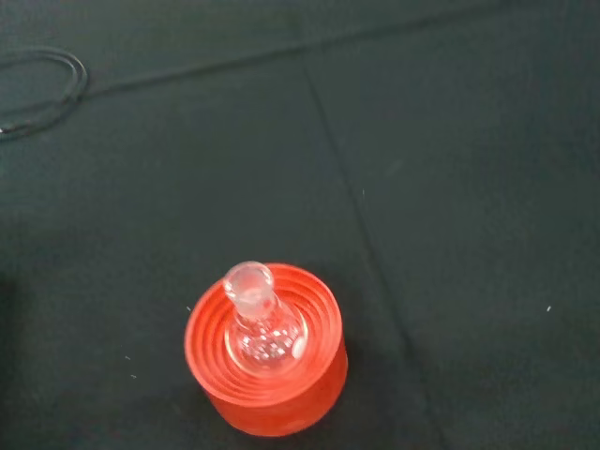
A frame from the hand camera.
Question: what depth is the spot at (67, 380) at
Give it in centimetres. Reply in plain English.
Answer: Depth: 38.9 cm.

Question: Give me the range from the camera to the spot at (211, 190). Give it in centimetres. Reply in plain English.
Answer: The spot at (211, 190) sits about 48.9 cm away.

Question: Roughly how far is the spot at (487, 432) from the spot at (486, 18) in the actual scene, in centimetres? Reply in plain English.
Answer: ~44.3 cm

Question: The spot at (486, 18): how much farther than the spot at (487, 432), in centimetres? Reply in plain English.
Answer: My estimate is 27.0 cm.

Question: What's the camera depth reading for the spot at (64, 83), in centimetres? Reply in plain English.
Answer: Around 61.1 cm.

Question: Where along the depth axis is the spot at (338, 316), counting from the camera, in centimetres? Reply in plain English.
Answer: Somewhere near 33.8 cm.

